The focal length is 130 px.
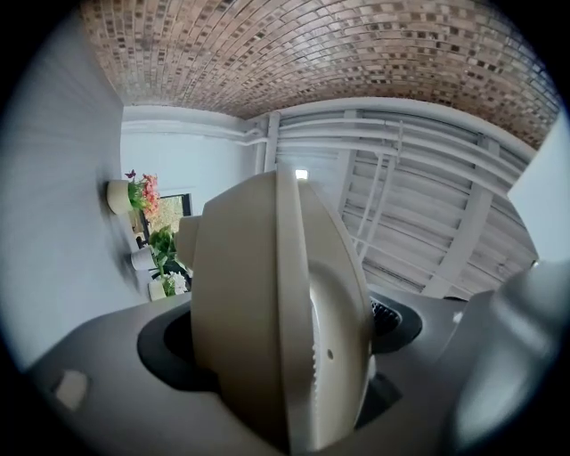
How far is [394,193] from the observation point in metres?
1.474

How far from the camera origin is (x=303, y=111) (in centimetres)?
163.5

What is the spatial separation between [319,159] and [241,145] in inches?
58.50

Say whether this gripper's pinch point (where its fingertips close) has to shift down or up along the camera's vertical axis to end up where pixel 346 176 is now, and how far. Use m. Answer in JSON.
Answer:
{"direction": "up", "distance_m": 0.720}

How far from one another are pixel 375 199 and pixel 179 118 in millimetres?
3138

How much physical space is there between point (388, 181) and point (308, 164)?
1375 mm

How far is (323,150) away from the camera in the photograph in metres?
2.004

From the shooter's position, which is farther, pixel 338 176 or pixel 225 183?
pixel 225 183

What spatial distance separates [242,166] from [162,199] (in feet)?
5.242

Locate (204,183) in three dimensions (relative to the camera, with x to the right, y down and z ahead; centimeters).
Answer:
(-143.0, -74.3, 210.4)

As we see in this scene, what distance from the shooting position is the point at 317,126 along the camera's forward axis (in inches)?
70.08

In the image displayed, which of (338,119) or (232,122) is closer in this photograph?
(338,119)

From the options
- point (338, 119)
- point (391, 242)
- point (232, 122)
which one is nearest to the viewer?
point (338, 119)

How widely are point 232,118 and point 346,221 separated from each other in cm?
271.6

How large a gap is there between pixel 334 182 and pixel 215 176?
6.587ft

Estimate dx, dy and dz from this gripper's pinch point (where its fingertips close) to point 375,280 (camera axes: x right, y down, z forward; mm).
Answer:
(1510, 880, 1832)

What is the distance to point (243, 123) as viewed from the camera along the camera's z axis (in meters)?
2.182

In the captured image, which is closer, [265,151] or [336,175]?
[336,175]

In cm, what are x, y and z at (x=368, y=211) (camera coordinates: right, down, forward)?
(102.0, -18.0, 150.8)

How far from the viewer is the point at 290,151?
8.050 ft

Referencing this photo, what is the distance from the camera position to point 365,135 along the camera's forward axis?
1.173 metres

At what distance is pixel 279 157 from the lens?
8.836 feet

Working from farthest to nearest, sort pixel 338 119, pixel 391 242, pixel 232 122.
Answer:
1. pixel 232 122
2. pixel 391 242
3. pixel 338 119

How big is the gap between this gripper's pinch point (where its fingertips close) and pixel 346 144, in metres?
1.756

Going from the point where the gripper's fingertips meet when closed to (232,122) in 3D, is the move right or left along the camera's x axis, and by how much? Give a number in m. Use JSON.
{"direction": "left", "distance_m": 0.985}

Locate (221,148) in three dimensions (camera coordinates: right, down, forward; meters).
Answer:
(-1.129, -1.367, 2.040)

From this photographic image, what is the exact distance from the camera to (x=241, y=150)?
2344 millimetres
